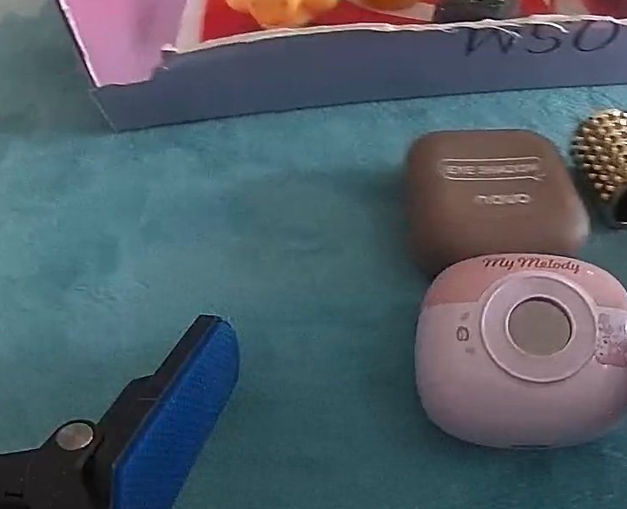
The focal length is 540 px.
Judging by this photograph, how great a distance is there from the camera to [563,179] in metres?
0.14

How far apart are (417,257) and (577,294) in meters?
0.04

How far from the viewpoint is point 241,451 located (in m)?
0.12

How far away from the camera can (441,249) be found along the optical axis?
0.13 m

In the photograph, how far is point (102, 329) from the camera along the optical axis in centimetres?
13.9

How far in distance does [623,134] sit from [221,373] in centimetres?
13.0

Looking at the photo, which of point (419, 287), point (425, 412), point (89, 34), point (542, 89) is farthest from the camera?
point (542, 89)

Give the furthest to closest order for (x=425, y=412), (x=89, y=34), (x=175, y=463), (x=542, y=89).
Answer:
(x=542, y=89) > (x=89, y=34) > (x=425, y=412) > (x=175, y=463)

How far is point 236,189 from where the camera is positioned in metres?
0.17

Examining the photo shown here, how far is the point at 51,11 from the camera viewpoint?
259 millimetres

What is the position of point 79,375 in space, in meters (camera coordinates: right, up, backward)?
(-0.063, -0.033, -0.131)

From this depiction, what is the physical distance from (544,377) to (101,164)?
155 millimetres

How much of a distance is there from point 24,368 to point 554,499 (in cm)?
13.7

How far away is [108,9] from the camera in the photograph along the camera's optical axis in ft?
0.59

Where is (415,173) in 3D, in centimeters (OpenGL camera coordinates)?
(2.7, 2.2, -14.2)

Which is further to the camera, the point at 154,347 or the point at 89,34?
the point at 89,34

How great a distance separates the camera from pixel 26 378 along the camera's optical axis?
0.429 feet

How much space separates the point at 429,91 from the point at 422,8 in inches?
2.79

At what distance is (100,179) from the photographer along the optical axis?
174 mm

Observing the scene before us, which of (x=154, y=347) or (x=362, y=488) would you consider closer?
(x=362, y=488)

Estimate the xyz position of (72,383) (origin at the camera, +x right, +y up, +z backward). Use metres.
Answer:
(-0.065, -0.035, -0.130)

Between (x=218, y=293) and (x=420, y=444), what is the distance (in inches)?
2.56
